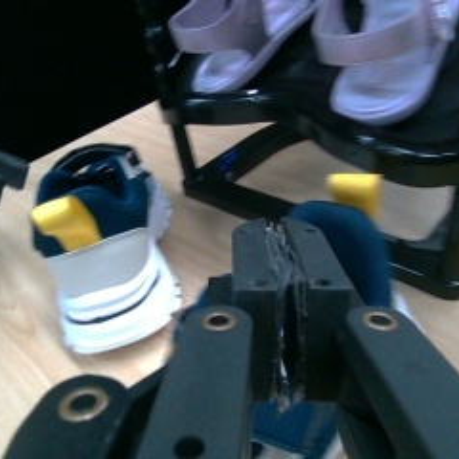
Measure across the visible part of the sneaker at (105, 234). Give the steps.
Actual size ≈ 14.5 cm
Edges: (78, 149), (139, 340)
Size in the image = sqrt((139 - 78)^2 + (340 - 149)^2) = 201 px
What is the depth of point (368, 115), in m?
0.230
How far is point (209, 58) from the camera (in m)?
0.331
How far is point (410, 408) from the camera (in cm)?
5.0
